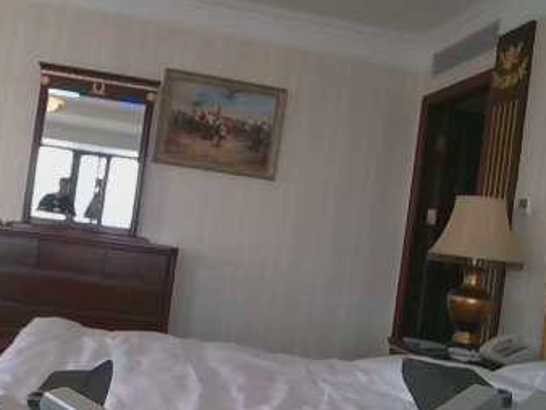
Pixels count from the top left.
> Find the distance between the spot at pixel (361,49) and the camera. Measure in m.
The camera is 4.346m from the spot at pixel (361,49).
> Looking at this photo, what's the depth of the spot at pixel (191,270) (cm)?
The camera is 401.2cm from the spot at pixel (191,270).
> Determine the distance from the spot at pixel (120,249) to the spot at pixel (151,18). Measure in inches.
Roughly 60.1in in a straight line.
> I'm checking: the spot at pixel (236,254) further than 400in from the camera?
No
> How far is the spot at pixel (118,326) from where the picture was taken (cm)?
Estimated at 342.7cm.
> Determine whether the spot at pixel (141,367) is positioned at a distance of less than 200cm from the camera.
Yes
